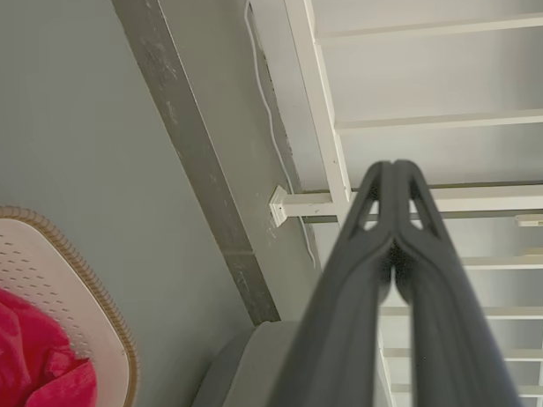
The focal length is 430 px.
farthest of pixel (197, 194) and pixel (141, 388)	pixel (197, 194)
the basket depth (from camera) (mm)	471
